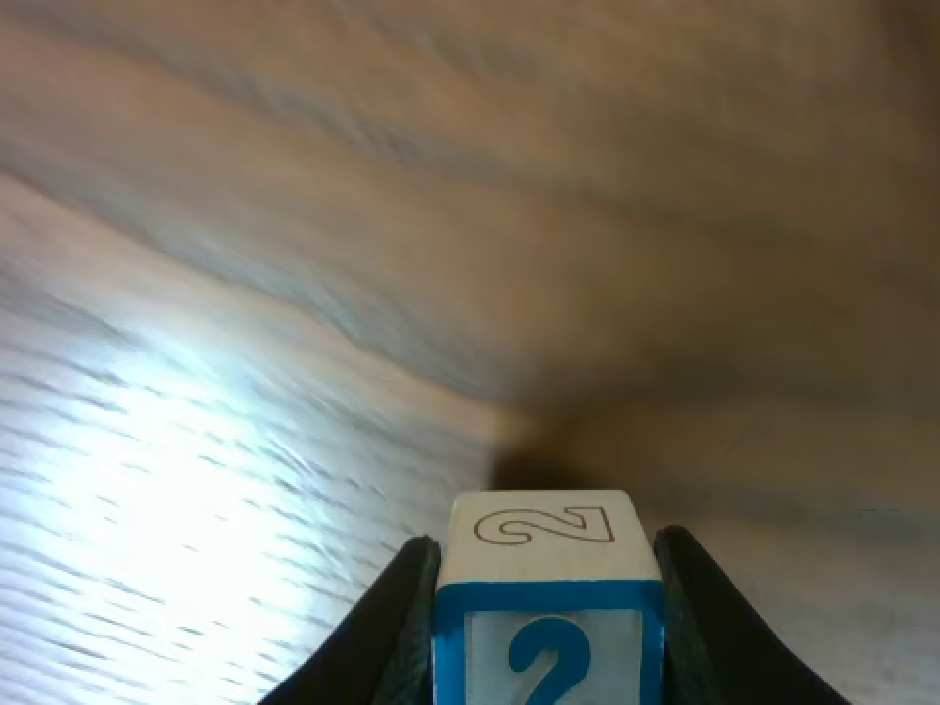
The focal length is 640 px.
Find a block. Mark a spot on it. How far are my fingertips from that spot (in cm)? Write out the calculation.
Where the fingertips would meet: at (535, 583), depth: about 9.5 cm
Block: at (549, 598), depth: about 7.8 cm
Forward = object depth - fingertip depth = 7.8 - 9.5 = -1.7 cm
Right of the fingertips: about 0.2 cm
Down from the fingertips: about -0.4 cm
Total distance = sqrt(forward^2 + right^2 + down^2) = sqrt((-1.7)^2 + 0.2^2 + (-0.4)^2) = 1.8 cm
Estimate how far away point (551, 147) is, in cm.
10.7
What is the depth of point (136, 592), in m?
0.119
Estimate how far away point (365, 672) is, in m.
0.063
